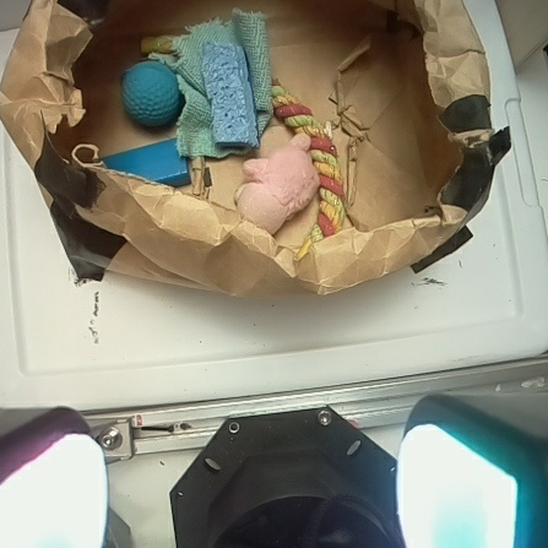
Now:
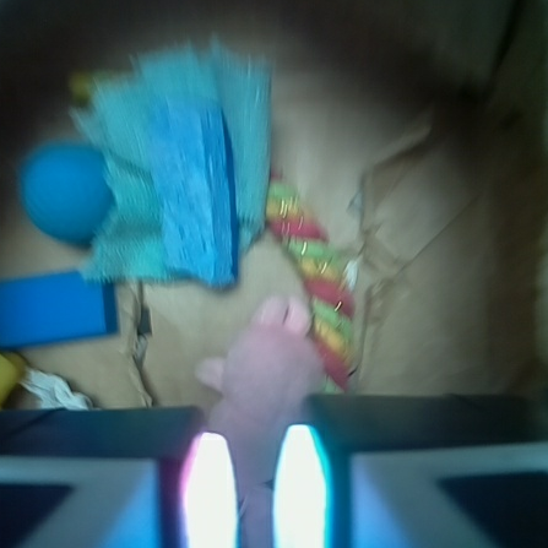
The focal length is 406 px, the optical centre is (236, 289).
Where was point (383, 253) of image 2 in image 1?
[352, 124]
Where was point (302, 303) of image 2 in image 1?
[306, 155]
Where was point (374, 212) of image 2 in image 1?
[344, 101]
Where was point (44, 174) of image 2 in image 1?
[148, 83]
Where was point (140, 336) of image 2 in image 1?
[205, 186]
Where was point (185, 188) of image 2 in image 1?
[230, 87]
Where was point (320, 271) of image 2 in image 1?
[315, 135]
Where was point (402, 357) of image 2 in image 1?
[372, 185]
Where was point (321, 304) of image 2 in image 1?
[316, 152]
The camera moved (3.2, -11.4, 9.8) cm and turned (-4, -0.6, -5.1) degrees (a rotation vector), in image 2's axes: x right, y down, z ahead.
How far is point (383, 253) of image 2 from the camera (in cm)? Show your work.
Match in image 1: (352, 124)
Lens distortion: small
With the camera's turn undone = (352, 124) rotated by (4, 0.6, 5.1) degrees = (376, 101)
Parallax in y = 101 - 253 = -152 px
Pixels from centre = 101 - 289 = -188 px
Depth = (focal length × move down - pixels from centre × move ahead) / parallax = (406 × (-11.4) - (-188) × 9.8) / (-152) = (-4628.4 - (-1842.4)) / (-152) = -2786 / (-152) = 18.3 cm
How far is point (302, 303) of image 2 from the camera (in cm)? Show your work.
Match in image 1: (306, 155)
Lens distortion: small
With the camera's turn undone = (306, 155) rotated by (4, 0.6, 5.1) degrees = (325, 130)
Parallax in y = 130 - 303 = -173 px
Pixels from centre = 130 - 289 = -159 px
Depth = (focal length × move down - pixels from centre × move ahead) / parallax = (406 × (-11.4) - (-159) × 9.8) / (-173) = (-4628.4 - (-1558.2)) / (-173) = -3070.2 / (-173) = 17.7 cm
